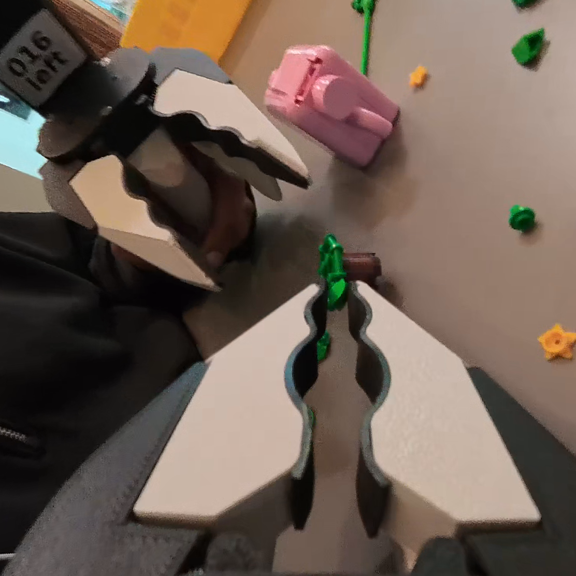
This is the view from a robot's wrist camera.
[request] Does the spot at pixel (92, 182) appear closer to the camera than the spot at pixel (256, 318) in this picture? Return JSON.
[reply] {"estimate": true}
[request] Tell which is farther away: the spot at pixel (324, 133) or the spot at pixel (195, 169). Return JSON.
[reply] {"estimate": "spot at pixel (195, 169)"}
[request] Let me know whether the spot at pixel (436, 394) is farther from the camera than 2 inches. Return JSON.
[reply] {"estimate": true}
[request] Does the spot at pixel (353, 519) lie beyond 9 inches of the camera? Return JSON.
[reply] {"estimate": false}
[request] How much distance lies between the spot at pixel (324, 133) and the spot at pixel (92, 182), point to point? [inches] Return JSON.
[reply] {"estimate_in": 4.2}
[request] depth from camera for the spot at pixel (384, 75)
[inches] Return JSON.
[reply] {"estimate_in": 9.0}
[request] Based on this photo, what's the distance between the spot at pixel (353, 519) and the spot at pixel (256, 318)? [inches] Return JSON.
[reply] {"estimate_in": 5.6}
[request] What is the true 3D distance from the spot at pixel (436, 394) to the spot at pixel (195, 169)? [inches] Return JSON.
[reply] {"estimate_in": 8.1}
